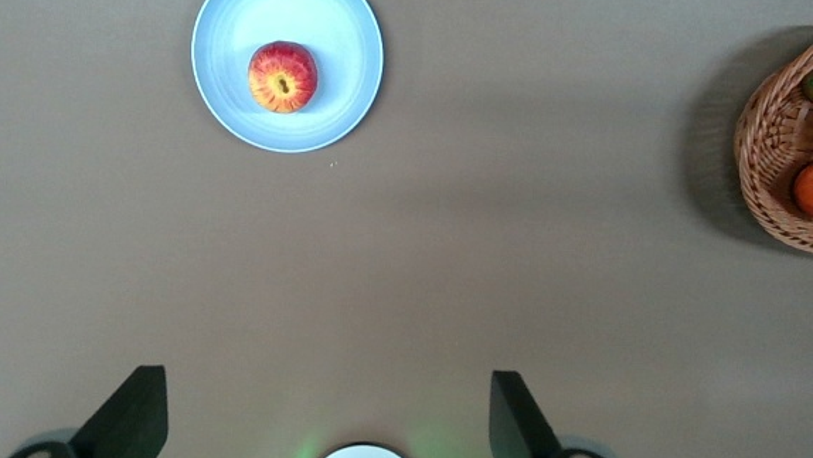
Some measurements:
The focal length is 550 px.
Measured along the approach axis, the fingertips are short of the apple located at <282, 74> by 0.387 meters.
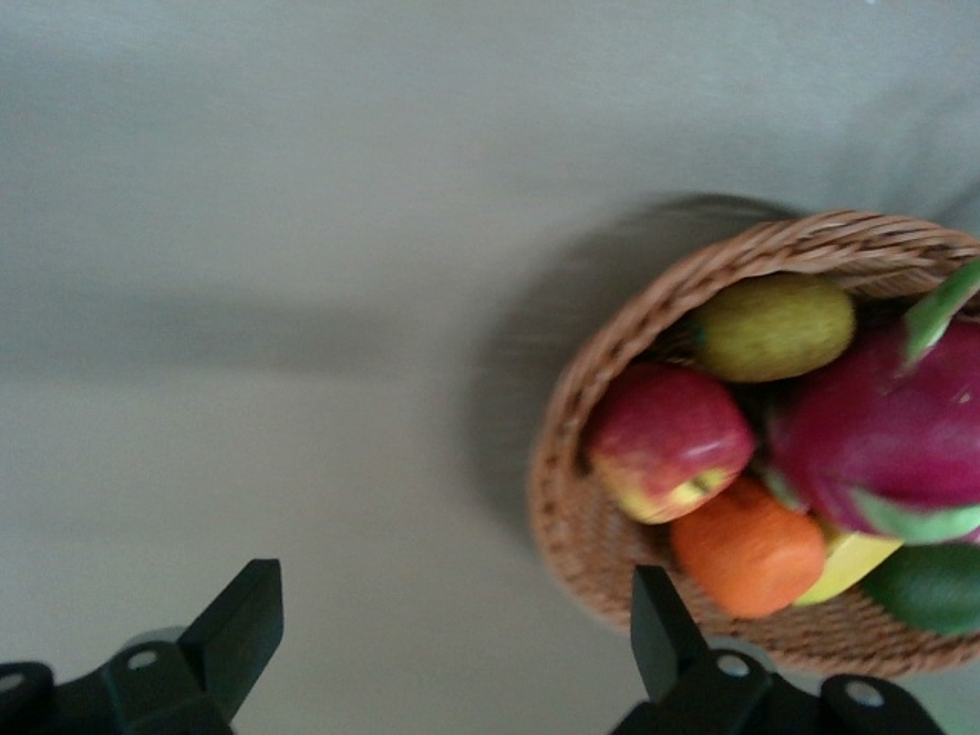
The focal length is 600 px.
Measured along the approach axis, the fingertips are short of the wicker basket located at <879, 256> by 0.081 meters.
